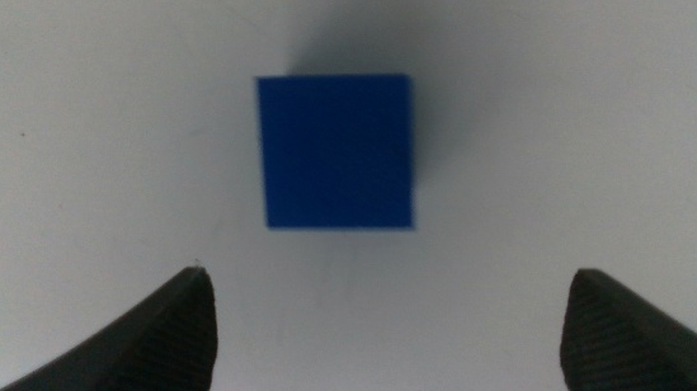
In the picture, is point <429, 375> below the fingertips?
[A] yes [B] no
A
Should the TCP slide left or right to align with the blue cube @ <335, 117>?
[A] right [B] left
B
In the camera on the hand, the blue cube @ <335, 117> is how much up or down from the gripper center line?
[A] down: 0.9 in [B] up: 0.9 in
B
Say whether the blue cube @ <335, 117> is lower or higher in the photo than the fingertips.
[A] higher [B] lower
A
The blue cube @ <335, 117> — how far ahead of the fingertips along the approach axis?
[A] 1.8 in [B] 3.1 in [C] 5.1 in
B
